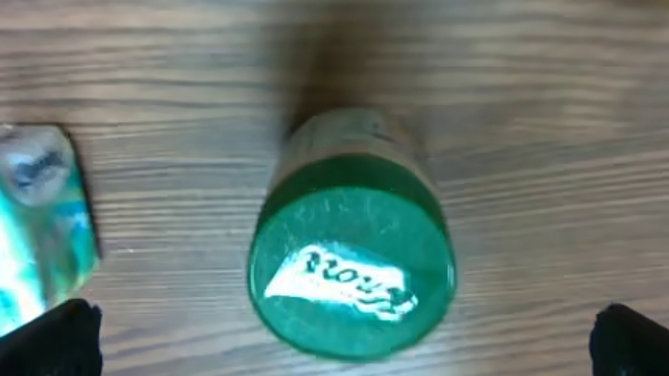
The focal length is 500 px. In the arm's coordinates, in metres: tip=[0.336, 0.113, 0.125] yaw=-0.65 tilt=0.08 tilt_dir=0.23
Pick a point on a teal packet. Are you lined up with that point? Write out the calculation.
Teal packet: at (5, 195)
Going straight down, the gripper lands at: (353, 211)
Offset right in the picture ≈ -0.126 m
Offset up in the picture ≈ -0.017 m, ignoring height (the point only appears above the landing spot because of the viewpoint)
Picture right, in the arm's axes = (cos(yaw), sin(yaw)) = (cos(-0.65), sin(-0.65)) = (0.796, -0.605)
Picture up, in the arm's axes = (-sin(yaw), cos(yaw)) = (0.605, 0.796)
Move = offset right × picture right + offset up × picture up = -0.126 × (0.796, -0.605) + (-0.017) × (0.605, 0.796) = (-0.111, 0.063) m
New position = tip + move = (0.336, 0.113) + (-0.111, 0.063) = (0.225, 0.176) m
Length of the move = √((-0.111)² + 0.063²) = 0.128 m
Lined up (within 0.02 m)? 0.128 ≥ 0.02, so no
